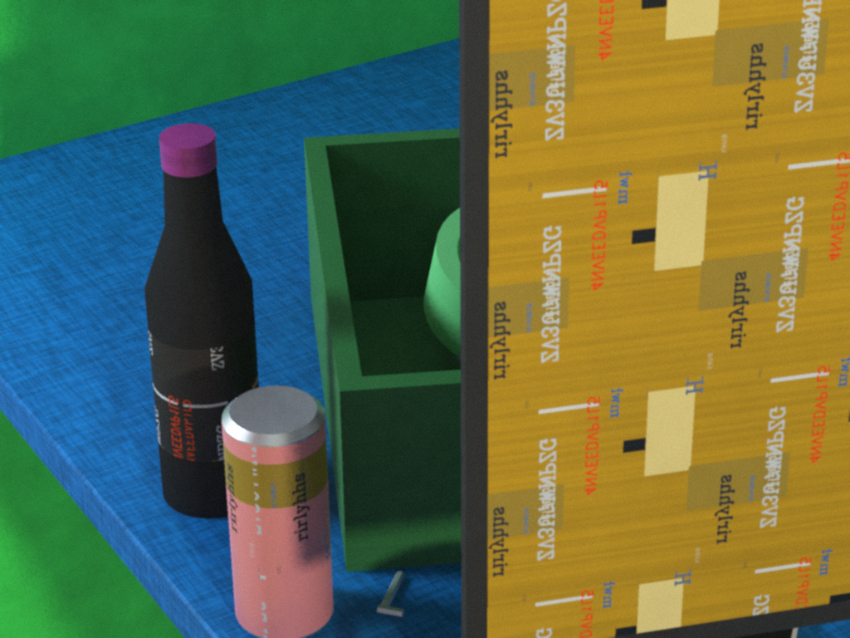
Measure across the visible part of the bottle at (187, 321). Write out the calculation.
Actual span ≈ 5.9 cm
Edge pixels: (148, 324), (254, 317)
Span in pixels = sqrt((254 - 148)^2 + (324 - 317)^2) = 106 px
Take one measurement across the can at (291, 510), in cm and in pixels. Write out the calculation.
Actual span ≈ 5.2 cm
Edge pixels: (229, 514), (329, 509)
Span in pixels = sqrt((329 - 229)^2 + (514 - 509)^2) = 100 px
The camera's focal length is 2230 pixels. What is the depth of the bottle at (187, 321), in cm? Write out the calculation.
Depth = focal length * actual span / span in pixels = 2230 * 5.9 / 106 = 124.1 cm
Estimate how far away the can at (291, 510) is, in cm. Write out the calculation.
Depth = focal length * actual span / span in pixels = 2230 * 5.2 / 100 = 116.0 cm
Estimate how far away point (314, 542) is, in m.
1.160
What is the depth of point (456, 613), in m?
1.209
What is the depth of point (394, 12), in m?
1.808
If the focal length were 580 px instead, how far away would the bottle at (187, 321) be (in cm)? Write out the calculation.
Depth = focal length * actual span / span in pixels = 580 * 5.9 / 106 = 32.3 cm
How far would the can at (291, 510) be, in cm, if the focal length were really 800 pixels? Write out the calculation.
Depth = focal length * actual span / span in pixels = 800 * 5.2 / 100 = 41.6 cm
